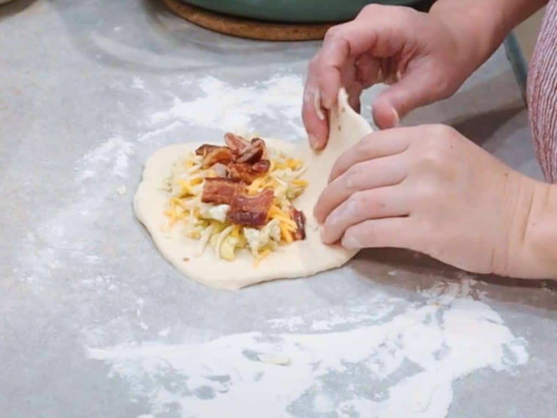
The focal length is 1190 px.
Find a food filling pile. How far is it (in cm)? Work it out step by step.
Pixel: (236, 198)
Endpoints: (164, 188), (303, 214)
Size in the image = √((303 - 164)² + (214 - 188)²) = 141 px
Physical size ≈ 9.8 cm
Depth = focal length · physical size / size in the image = 1190 · 9.8 / 141 = 82.7 cm
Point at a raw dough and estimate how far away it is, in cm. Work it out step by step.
Pixel: (244, 261)
Endpoints: (159, 248), (371, 131)
Size in the image = √((371 - 159)² + (248 - 131)²) = 242 px
Physical size ≈ 16.5 cm
Depth = focal length · physical size / size in the image = 1190 · 16.5 / 242 = 81.1 cm
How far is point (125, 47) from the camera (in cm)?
102.8
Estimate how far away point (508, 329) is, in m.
0.768
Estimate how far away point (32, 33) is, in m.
1.037
